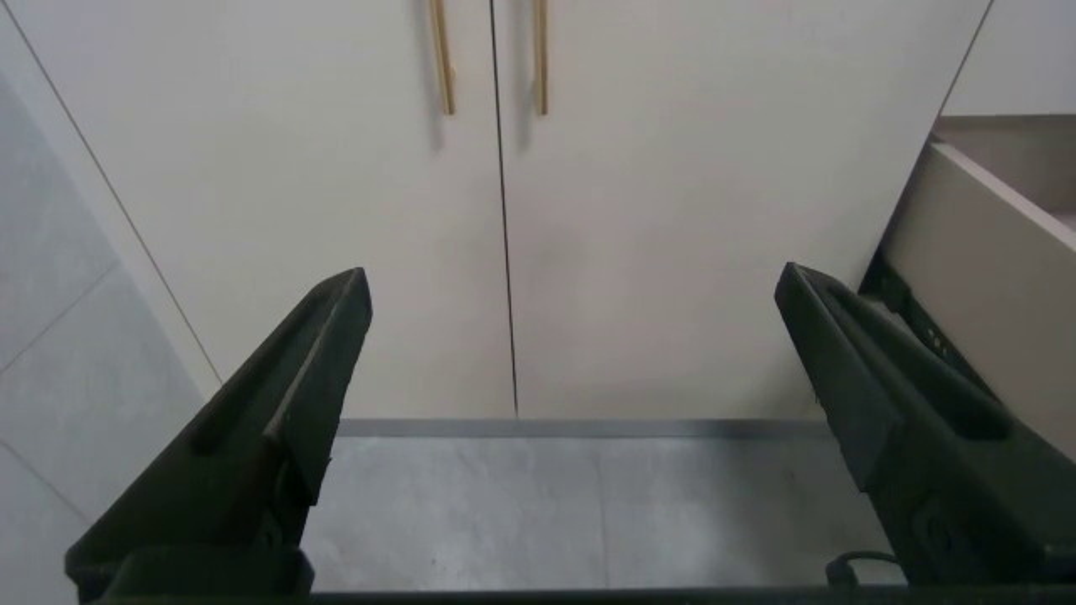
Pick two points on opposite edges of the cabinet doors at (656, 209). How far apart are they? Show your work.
Actual size ≈ 41.8 cm
Edges: (506, 209), (891, 209)
Size in pixels = 891 - 506 = 385 px
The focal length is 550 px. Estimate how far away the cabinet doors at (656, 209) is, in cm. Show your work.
Distance = focal length * actual size / size in pixels = 550 * 41.8 / 385 = 59.7 cm
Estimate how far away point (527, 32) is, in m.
0.472
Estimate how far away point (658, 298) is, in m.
0.672
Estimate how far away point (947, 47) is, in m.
0.479
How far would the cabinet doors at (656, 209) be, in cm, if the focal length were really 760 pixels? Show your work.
Distance = focal length * actual size / size in pixels = 760 * 41.8 / 385 = 82.5 cm
